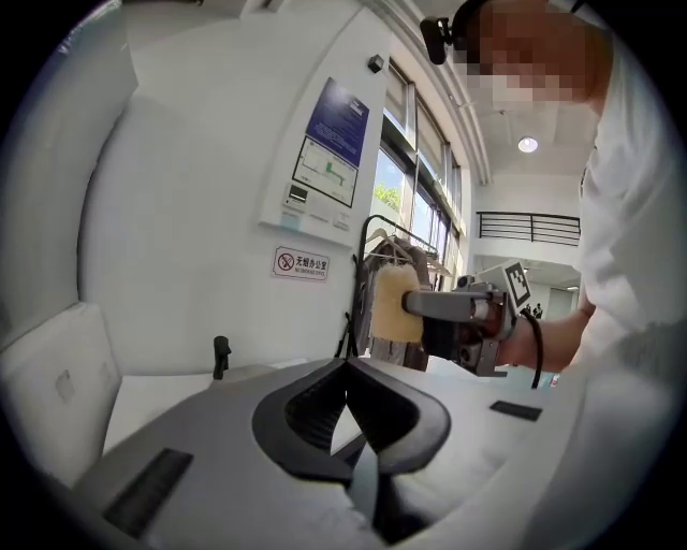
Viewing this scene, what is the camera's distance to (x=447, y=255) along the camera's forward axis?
2.951 meters

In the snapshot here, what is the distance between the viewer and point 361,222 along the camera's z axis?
775 millimetres

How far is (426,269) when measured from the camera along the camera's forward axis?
0.756 metres

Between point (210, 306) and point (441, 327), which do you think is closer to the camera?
point (441, 327)

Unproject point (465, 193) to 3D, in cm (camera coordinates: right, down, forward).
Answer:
(308.9, -214.8, 334.0)

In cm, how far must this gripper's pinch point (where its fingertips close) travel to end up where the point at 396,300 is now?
8.7

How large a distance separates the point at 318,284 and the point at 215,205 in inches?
19.22

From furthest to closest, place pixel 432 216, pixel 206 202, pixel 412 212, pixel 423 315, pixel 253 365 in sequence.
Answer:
pixel 432 216
pixel 412 212
pixel 253 365
pixel 206 202
pixel 423 315

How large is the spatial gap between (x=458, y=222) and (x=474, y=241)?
130.7 centimetres

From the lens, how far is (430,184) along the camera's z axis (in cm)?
195.4

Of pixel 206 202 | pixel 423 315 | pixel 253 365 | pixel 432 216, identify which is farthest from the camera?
pixel 432 216

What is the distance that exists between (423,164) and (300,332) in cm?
233.1

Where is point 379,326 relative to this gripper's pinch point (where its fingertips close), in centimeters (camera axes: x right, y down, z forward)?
(3.3, 0.5, 7.6)

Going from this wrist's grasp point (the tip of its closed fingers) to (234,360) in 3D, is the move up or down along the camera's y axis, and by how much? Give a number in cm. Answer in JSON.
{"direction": "down", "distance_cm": 25.3}

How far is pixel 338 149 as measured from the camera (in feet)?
2.040

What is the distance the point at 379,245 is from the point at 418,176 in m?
1.581

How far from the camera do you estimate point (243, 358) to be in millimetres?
509

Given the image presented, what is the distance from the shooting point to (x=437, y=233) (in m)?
2.509

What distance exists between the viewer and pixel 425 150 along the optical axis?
221.0 cm

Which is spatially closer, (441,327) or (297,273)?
(441,327)

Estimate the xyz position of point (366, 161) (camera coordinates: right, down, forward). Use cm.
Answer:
(11.2, -61.0, 74.4)

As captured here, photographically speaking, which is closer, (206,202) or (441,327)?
(441,327)

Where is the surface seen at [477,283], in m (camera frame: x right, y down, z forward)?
(0.181, 0.008, 0.187)

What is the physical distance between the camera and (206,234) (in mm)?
400

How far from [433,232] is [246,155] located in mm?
2633

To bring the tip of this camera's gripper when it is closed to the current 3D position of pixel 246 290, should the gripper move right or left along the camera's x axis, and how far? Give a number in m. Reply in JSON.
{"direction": "left", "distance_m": 0.350}

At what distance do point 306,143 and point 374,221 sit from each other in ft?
1.660
